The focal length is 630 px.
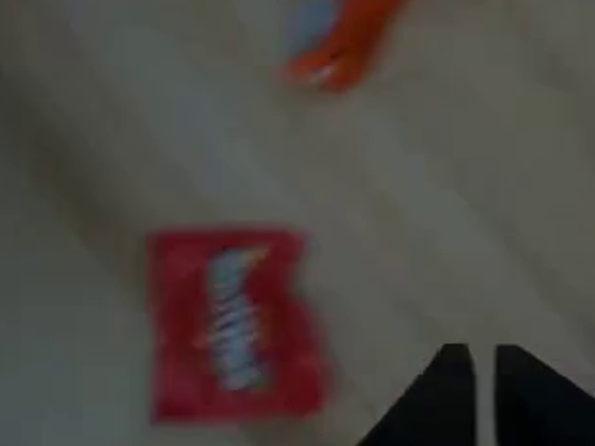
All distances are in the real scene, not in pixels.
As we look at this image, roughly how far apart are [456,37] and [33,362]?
232 millimetres

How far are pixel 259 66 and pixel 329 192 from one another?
0.064 metres

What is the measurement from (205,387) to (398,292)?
9.2cm

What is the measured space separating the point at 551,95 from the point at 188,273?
17.8 centimetres

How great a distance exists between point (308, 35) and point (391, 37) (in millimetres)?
37

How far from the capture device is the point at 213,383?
0.278 m

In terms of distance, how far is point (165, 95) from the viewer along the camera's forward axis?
29.8 cm

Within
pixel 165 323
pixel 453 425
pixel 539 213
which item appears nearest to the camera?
pixel 453 425

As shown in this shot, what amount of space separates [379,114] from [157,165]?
0.100 meters

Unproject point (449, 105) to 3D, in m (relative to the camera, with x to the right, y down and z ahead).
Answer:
(0.068, -0.053, 0.276)

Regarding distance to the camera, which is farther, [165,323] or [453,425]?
[165,323]

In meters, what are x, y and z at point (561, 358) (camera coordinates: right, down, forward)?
(0.114, 0.059, 0.254)

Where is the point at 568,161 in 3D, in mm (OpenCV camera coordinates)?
(120, -28, 264)

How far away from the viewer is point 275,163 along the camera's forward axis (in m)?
0.286

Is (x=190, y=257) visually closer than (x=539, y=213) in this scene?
No

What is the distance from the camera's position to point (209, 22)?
29.8 centimetres

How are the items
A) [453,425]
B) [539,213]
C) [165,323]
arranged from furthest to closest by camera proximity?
[165,323], [539,213], [453,425]

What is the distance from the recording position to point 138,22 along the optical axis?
0.997ft

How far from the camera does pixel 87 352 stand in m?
0.289

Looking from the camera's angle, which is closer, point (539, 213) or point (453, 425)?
point (453, 425)

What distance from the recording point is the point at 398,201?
27.4cm

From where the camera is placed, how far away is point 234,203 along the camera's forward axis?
28.7cm

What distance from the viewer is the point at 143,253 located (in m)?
0.291
